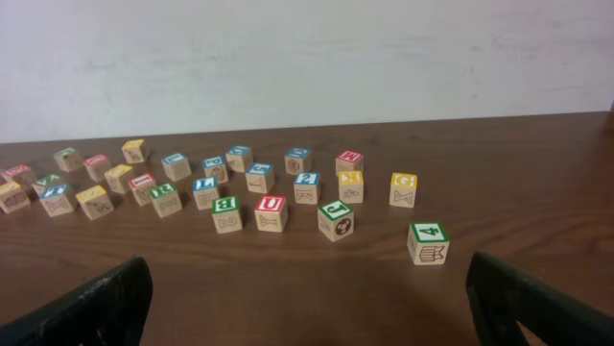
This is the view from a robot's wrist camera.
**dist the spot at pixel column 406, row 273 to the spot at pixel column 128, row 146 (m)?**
About 0.48 m

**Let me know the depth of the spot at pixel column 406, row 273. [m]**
About 0.30 m

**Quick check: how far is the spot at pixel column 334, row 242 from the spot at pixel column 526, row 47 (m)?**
About 0.50 m

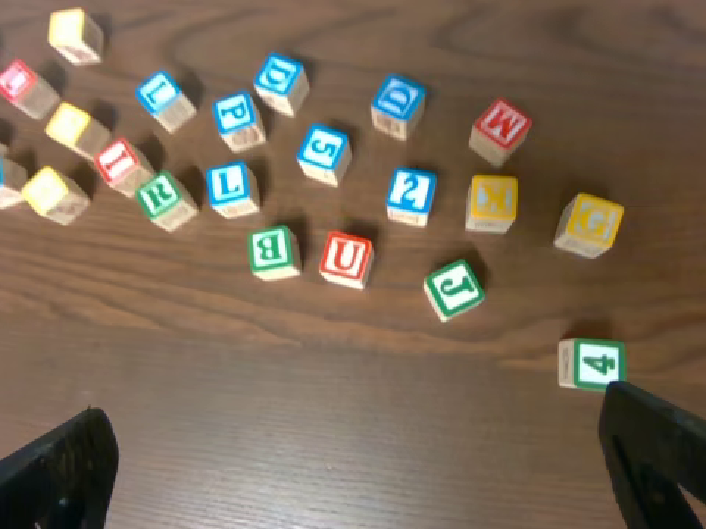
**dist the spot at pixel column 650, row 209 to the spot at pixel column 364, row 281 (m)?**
About 0.21 m

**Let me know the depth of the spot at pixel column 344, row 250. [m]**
About 0.33 m

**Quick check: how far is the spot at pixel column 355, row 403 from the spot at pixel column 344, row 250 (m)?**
About 0.11 m

